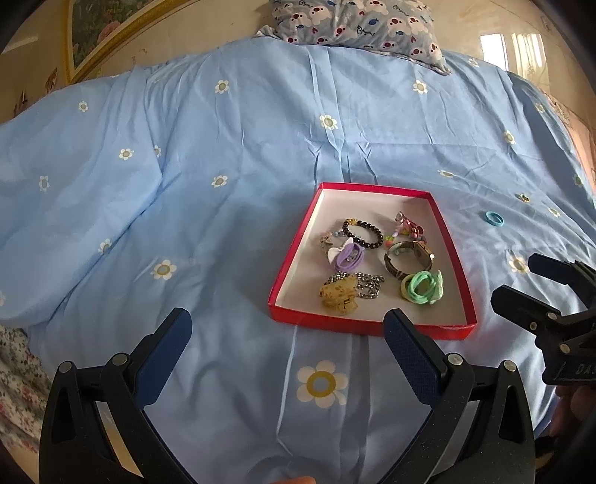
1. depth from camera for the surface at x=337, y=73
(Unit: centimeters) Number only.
49.0
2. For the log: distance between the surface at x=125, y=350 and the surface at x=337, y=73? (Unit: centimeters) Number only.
75.4
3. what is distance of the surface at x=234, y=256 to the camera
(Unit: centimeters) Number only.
34.3
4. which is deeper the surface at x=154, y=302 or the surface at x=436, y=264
surface at x=154, y=302
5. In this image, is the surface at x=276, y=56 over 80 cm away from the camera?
no
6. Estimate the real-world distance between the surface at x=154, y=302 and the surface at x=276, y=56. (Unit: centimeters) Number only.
65.4
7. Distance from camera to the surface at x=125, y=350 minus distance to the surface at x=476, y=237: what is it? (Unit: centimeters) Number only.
-3.8
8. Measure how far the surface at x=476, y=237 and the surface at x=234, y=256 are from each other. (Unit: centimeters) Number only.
38.4
